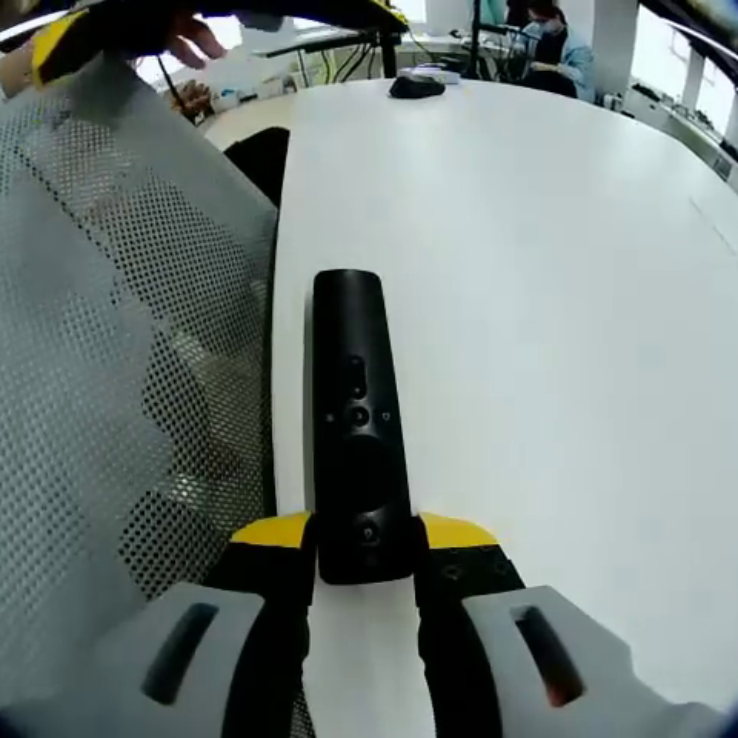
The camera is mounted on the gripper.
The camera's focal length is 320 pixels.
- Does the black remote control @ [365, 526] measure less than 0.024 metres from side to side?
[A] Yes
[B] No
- [B] No
